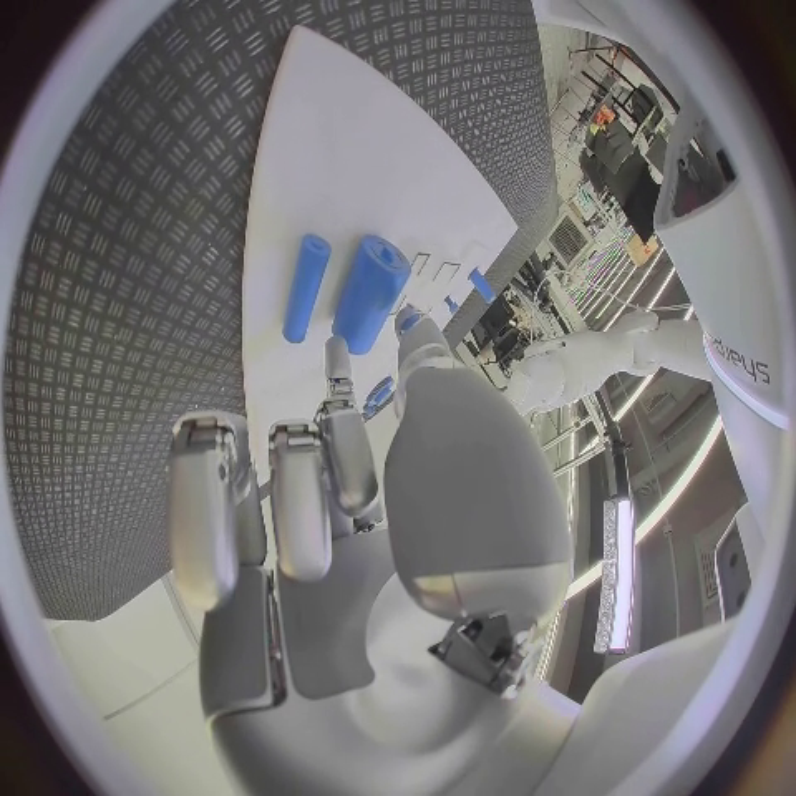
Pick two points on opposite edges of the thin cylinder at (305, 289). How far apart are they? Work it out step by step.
Real span ≈ 4.9 cm
Edges: (292, 342), (318, 238)
Apparent span = √((318 − 292)² + (342 − 238)²) = 107 px
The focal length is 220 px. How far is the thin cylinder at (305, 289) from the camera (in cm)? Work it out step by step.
Distance from the camera = focal length × real span ÷ apparent span = 220 × 4.9 ÷ 107 = 10.1 cm
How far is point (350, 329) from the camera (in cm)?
13.8
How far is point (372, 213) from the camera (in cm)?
11.1
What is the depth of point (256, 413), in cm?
17.4
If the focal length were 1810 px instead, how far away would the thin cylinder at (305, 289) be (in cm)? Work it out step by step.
Distance from the camera = focal length × real span ÷ apparent span = 1810 × 4.9 ÷ 107 = 82.9 cm
